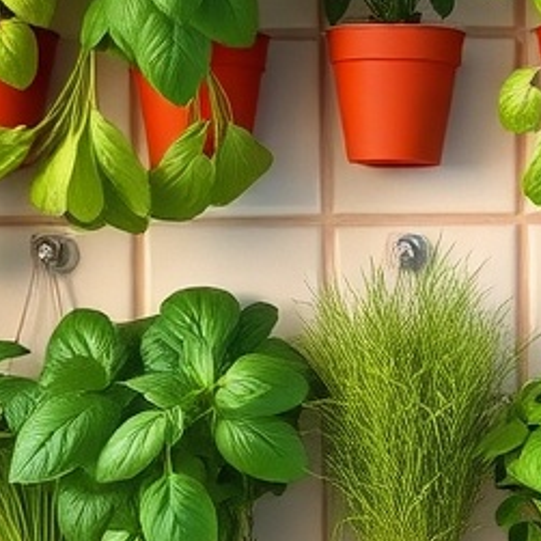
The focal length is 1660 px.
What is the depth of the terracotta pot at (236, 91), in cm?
116.7
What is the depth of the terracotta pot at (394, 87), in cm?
114.0
